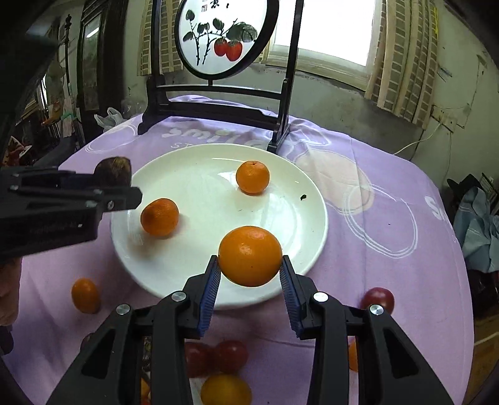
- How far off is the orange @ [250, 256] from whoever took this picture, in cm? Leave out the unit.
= 10.3
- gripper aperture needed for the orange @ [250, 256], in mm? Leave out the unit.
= 38
